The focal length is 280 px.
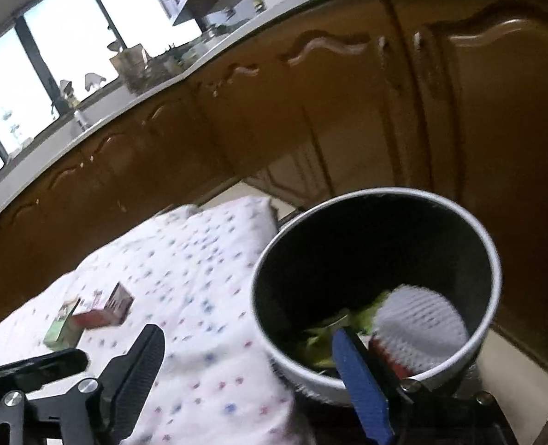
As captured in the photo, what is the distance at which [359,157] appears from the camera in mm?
671

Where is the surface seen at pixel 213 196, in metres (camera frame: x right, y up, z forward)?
(-0.368, 0.159, 1.711)

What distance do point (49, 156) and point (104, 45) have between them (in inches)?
37.85

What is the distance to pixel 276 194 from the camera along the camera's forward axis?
134.6 centimetres

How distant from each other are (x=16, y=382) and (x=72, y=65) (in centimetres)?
238.1

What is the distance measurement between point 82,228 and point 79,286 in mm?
1208

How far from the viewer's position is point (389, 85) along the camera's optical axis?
45.3 cm

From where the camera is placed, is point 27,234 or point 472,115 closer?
point 472,115

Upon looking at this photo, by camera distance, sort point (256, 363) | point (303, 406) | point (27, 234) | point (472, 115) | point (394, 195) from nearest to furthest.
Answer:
point (303, 406) → point (256, 363) → point (394, 195) → point (472, 115) → point (27, 234)

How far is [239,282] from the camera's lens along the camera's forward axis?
271mm

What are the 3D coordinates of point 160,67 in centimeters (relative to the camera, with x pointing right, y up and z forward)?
(-73.1, 108.1, 162.4)

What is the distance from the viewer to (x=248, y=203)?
0.415 metres

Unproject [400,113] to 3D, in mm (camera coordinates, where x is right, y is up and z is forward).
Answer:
(240, 210, 474)

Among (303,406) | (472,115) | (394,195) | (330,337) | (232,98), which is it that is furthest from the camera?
(232,98)

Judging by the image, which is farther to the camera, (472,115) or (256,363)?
(472,115)

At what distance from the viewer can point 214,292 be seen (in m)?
0.276

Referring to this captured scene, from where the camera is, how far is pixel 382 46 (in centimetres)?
40.1

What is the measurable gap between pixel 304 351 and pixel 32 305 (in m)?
0.640

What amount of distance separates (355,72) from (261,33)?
1.043 ft

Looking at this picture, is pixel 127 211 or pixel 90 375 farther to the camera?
pixel 127 211

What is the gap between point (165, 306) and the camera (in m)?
0.291

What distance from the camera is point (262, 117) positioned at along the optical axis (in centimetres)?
98.2

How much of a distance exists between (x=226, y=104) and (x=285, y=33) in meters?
0.650
